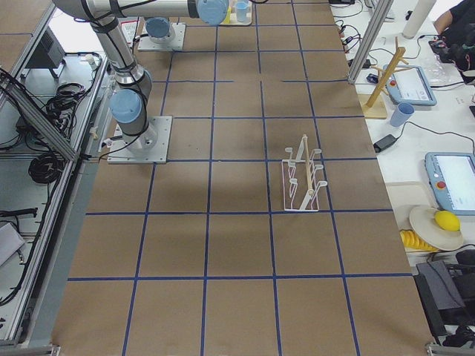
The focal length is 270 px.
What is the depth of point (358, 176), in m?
1.134
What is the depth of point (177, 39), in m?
1.568
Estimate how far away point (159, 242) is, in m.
1.007
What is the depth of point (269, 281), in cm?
93.8
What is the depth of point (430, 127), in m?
1.359
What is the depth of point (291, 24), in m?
1.666
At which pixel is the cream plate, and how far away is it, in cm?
(423, 221), 108.8 cm
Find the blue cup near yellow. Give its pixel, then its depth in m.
(241, 14), 1.631 m
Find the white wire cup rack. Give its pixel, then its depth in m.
(301, 185), 1.115 m
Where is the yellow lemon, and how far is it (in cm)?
(447, 219), 104.2 cm
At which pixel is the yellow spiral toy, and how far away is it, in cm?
(410, 239), 104.2 cm
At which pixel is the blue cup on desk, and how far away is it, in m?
(404, 110), 1.308 m
